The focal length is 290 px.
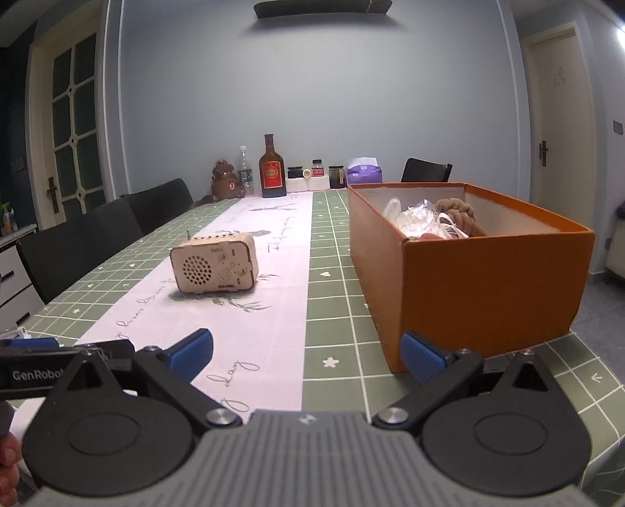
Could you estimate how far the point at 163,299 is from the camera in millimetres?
383

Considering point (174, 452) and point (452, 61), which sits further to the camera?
point (452, 61)

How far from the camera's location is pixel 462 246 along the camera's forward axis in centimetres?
18.0

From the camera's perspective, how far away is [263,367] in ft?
0.814

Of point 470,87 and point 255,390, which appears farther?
point 470,87

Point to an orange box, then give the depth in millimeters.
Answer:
[488,289], 193 millimeters

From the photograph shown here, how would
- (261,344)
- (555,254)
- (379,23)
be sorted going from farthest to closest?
(379,23) → (261,344) → (555,254)

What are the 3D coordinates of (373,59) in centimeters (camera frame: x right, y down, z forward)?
(29.5, -91.0, 105.7)

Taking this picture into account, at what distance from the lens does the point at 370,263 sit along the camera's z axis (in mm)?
309

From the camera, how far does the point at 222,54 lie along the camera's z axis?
104.7cm

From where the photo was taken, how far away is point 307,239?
22.97 inches

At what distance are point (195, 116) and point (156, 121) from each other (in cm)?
21.6

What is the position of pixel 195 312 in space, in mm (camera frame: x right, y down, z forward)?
(-139, 62, 345)

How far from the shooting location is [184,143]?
1204 mm

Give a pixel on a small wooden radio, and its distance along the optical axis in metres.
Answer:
[215, 267], 0.376 metres

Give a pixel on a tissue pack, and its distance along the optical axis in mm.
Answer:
(363, 172), 1172 mm

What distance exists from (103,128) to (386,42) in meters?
1.471

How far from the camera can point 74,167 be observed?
1338 millimetres

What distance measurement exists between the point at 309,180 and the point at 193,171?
21.53 inches

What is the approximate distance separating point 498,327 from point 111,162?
1679mm

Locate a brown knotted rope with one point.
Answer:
[457, 213]
